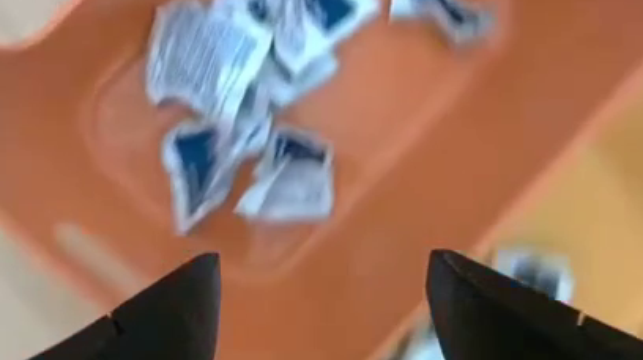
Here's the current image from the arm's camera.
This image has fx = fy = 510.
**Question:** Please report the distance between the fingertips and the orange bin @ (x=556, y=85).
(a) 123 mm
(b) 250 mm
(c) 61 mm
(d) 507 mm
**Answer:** a

